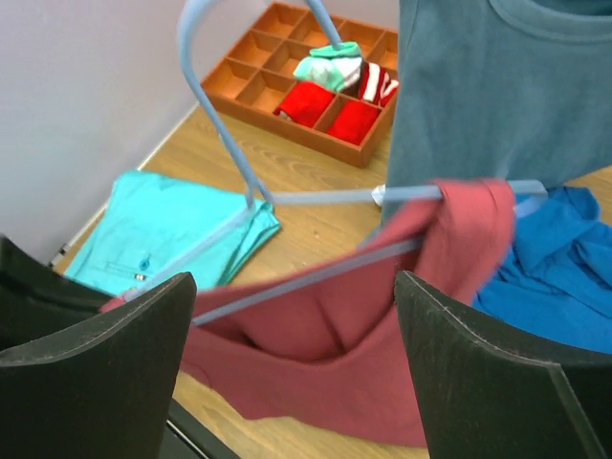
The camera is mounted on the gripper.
distance camera point 453,29
In cm, please. Answer in a sentence.
Its depth is about 29.6 cm.
Need to know the nearer one: point 125,426 or point 84,92. Answer in a sentence.
Point 125,426 is closest.
How long would a straight line from point 217,165 to point 125,426 be in cm? Tell me briefly.
About 61.1 cm, straight-line.
So how far away from us is point 377,407 in this picture in cm? Tell me briefly.
About 41.0 cm from the camera.
